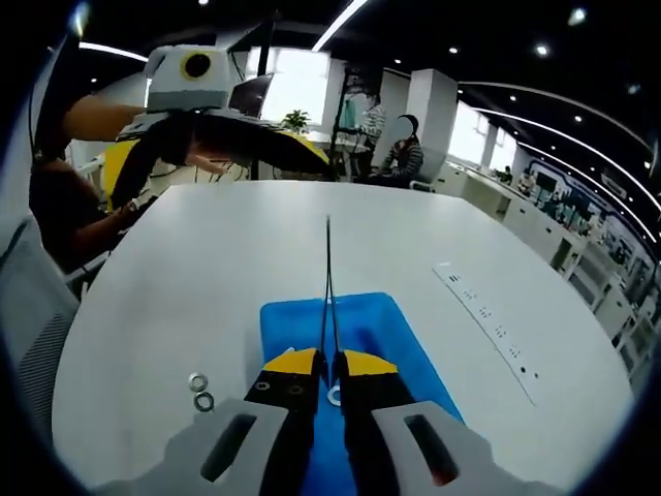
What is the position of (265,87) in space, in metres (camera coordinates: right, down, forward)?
(-0.219, -0.552, 0.549)

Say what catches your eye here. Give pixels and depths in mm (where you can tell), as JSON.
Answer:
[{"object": "tweezers", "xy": [329, 279]}, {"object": "container", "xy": [372, 320], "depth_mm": 211}]

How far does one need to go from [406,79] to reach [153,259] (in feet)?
17.501

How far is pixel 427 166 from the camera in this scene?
193.4 cm

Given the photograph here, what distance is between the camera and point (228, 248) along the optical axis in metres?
0.310

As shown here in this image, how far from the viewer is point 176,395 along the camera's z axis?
4.80 inches

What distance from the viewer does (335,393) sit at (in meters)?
0.159

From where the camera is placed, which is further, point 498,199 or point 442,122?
point 442,122

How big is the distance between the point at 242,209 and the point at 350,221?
23.1cm

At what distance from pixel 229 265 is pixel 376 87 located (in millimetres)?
1707

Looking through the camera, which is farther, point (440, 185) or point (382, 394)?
point (440, 185)

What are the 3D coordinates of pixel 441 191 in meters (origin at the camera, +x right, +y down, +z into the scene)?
(1.653, -0.918, 2.900)

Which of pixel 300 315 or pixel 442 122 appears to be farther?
pixel 442 122

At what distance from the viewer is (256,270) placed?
28.2 cm

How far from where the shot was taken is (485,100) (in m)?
3.015

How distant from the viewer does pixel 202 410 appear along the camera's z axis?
12.1cm

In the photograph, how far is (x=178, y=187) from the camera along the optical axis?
50.6cm

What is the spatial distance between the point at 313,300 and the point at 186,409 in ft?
0.509
